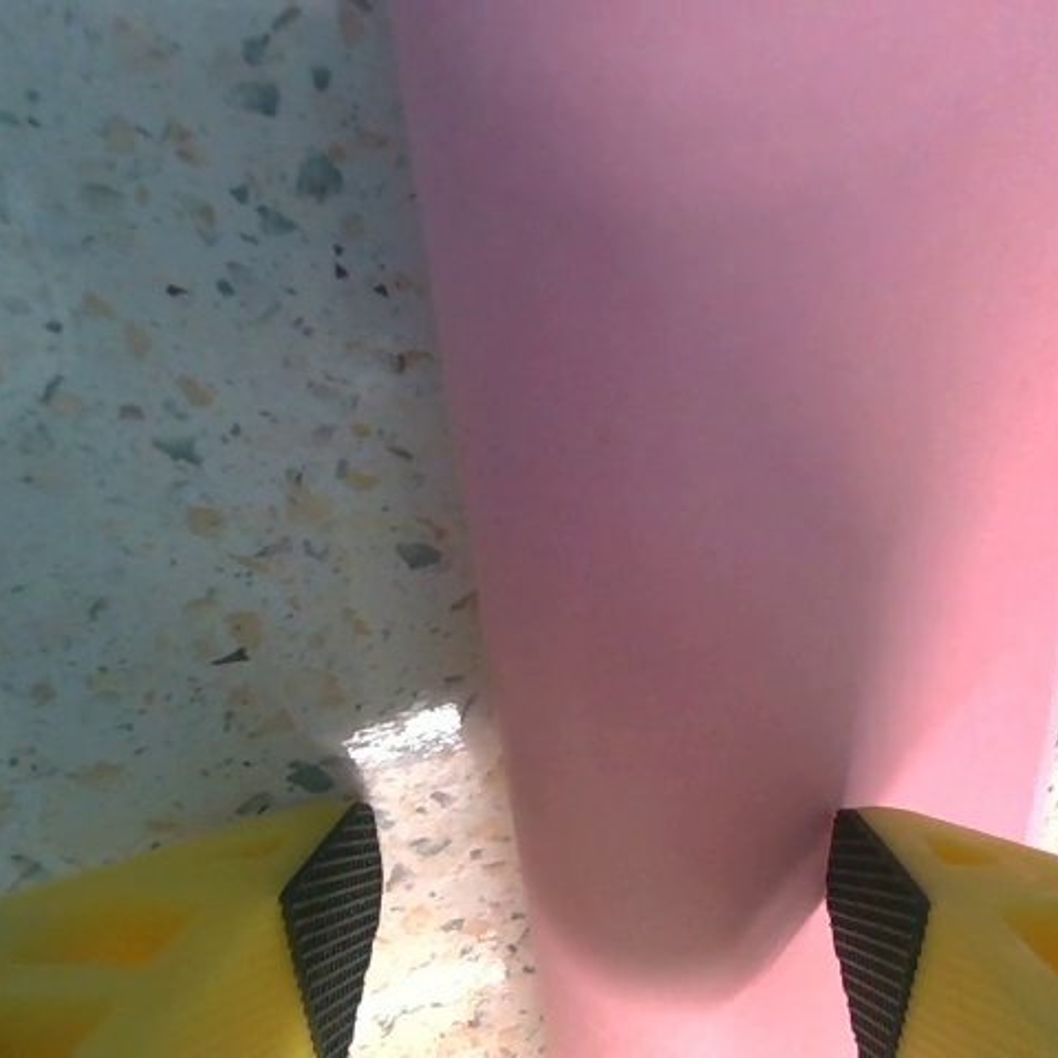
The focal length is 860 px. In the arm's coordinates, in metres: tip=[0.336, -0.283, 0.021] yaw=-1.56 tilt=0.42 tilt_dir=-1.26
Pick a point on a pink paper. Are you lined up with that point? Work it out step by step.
Pink paper: at (776, 263)
Where the gripper would land: (593, 825)
Error right in the image: about 0.018 m
Error up in the image: about 0.060 m
Image right, in the arm's axes = (cos(yaw), sin(yaw)) = (cos(-1.56), sin(-1.56)) = (0.011, -1.000)
Image up, in the arm's axes = (-sin(yaw), cos(yaw)) = (1.000, 0.011)
Move = error right * image right + error up * image up = 0.018 * (0.011, -1.000) + 0.060 * (1.000, 0.011) = (0.060, -0.017) m
Goal = tip + move = (0.336, -0.283) + (0.060, -0.017) = (0.396, -0.300) m
Distance to move = sqrt(0.060^2 + (-0.017)^2) = 0.062 m
Lined up (within 0.02 m)? 0.062 >= 0.02, so no
